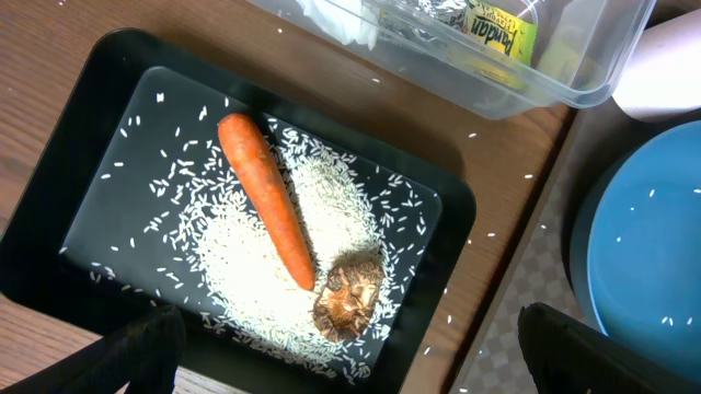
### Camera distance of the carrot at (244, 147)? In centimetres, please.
24

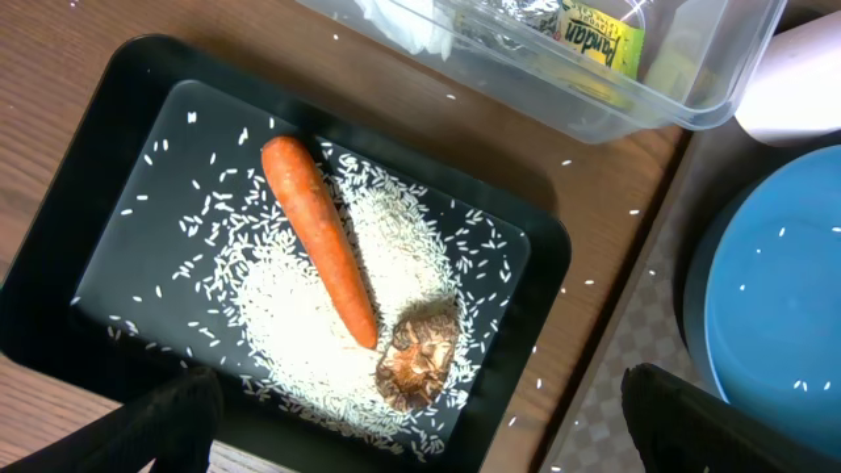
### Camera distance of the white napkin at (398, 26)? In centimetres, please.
24

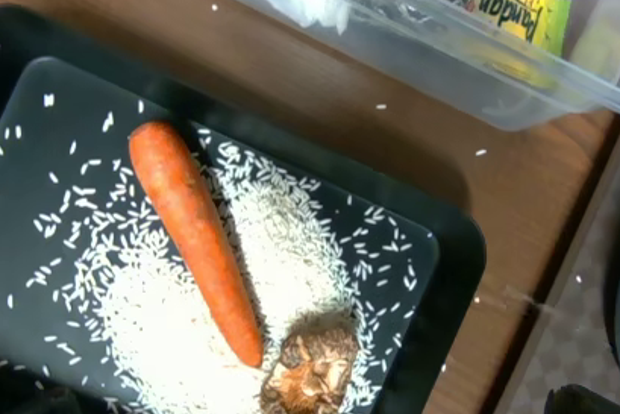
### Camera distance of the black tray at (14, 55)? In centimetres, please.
25

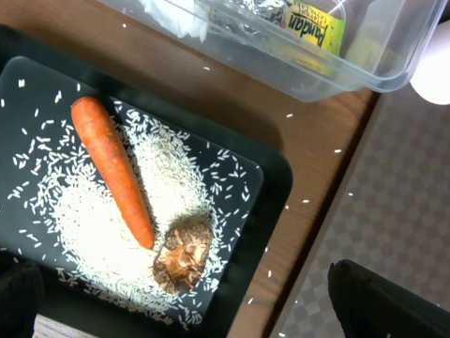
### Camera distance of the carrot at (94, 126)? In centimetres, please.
24

